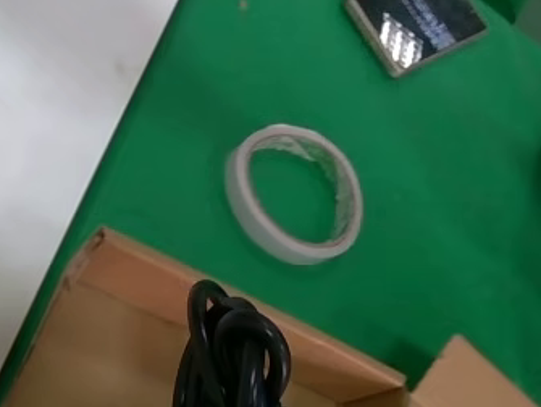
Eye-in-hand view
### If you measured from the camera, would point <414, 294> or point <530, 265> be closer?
point <414, 294>

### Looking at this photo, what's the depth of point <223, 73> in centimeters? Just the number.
42

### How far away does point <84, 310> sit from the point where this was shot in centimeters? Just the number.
30

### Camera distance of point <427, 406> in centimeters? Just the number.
34

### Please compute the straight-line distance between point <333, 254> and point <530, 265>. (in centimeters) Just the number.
21

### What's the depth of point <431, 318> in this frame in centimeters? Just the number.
43

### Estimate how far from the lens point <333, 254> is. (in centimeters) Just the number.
39

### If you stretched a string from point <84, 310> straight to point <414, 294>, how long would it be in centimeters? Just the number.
23

